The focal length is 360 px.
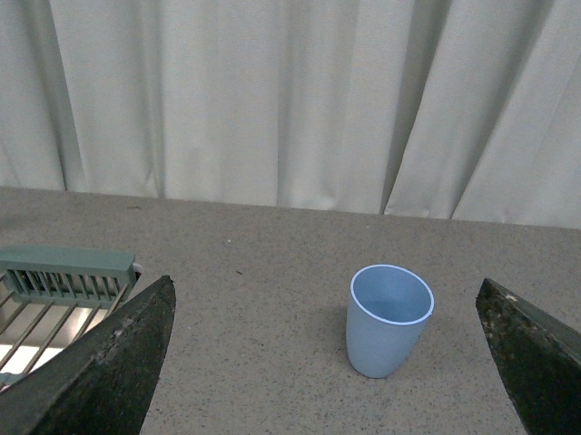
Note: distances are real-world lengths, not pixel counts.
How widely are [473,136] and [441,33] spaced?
0.176m

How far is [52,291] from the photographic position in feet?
1.626

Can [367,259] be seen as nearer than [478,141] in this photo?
Yes

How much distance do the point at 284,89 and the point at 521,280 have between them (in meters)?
0.457

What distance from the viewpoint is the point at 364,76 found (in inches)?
20.55

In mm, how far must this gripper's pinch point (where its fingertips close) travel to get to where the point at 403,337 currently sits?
251

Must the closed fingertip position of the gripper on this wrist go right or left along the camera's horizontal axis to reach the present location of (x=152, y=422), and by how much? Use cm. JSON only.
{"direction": "left", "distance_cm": 13.8}

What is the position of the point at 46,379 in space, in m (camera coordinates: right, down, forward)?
(-0.042, 0.027, 0.062)

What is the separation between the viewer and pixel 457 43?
490mm

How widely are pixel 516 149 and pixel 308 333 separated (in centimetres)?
44.2

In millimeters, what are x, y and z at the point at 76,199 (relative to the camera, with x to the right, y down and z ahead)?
(-383, -42, 646)

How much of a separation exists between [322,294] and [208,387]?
0.606 feet

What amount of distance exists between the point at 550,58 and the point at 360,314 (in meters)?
0.456

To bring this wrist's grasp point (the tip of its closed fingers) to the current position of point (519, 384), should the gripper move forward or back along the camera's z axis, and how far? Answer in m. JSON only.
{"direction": "back", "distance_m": 0.019}

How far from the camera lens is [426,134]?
1.836 feet

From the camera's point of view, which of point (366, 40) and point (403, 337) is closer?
point (403, 337)

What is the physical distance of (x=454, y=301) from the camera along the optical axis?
48.6 centimetres

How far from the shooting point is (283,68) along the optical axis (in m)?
0.537

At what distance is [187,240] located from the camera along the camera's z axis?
0.563 metres

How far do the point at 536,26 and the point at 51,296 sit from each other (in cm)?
75.3

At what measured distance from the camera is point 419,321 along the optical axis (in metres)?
0.312

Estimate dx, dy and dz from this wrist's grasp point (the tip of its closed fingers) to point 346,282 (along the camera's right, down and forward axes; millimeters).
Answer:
(67, 63, 400)

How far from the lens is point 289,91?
55.8 cm

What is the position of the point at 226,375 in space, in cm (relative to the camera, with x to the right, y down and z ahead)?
(-6.6, 15.8, 37.4)

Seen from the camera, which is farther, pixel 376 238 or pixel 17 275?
pixel 376 238

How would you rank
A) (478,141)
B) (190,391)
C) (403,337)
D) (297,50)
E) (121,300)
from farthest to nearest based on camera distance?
(478,141) → (297,50) → (121,300) → (190,391) → (403,337)

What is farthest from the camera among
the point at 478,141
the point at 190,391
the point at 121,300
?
the point at 478,141
